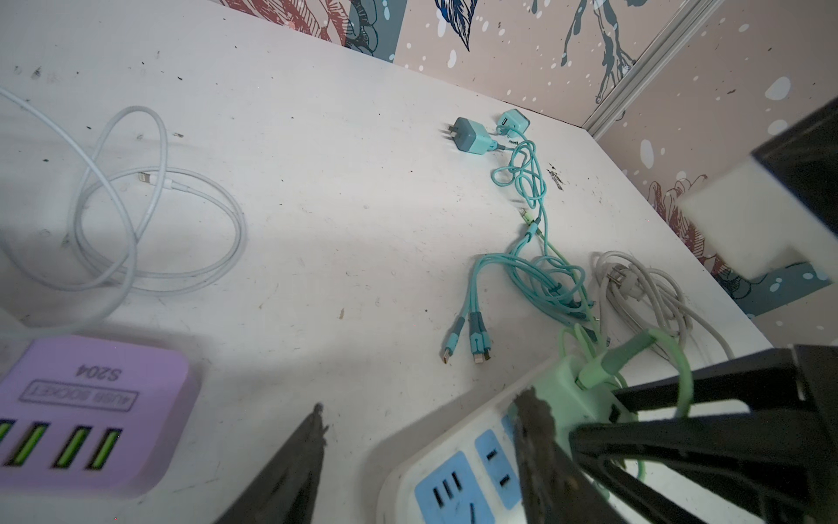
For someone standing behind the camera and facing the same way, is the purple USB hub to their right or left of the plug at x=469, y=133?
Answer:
left
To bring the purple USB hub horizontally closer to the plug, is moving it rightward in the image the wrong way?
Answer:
no
